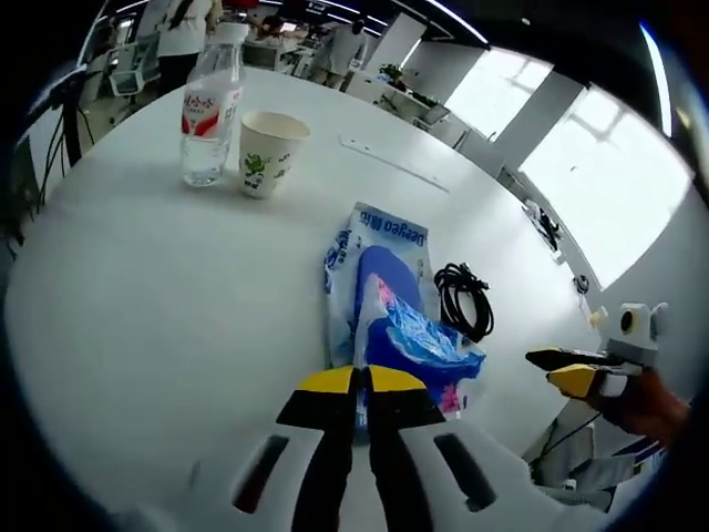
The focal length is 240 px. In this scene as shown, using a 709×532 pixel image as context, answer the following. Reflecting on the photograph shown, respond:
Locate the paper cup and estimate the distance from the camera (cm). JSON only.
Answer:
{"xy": [267, 153], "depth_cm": 18.7}

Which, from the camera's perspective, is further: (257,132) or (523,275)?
(523,275)

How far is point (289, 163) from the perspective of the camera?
0.708 ft

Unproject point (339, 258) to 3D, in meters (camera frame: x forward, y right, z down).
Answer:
(0.229, -0.022, -0.005)

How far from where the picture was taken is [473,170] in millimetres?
948

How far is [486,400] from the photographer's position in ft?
0.699

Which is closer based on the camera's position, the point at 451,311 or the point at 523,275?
the point at 451,311

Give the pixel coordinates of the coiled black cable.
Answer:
(462, 300)

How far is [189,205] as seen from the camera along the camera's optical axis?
7.33 inches

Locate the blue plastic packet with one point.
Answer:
(389, 305)

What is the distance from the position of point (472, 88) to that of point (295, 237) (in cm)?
450.6

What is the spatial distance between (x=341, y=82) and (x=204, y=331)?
306.7cm

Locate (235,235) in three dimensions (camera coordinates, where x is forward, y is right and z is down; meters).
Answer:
(0.196, -0.119, -0.027)

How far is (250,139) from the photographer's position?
17.5cm

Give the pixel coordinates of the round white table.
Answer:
(133, 321)

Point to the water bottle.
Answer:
[211, 111]

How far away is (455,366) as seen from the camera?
16.5 centimetres

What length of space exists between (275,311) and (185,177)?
0.596ft

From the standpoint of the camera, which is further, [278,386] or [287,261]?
[287,261]

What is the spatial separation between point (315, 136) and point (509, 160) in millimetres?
2983

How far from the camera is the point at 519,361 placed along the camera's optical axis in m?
0.284

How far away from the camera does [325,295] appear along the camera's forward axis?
0.677 ft
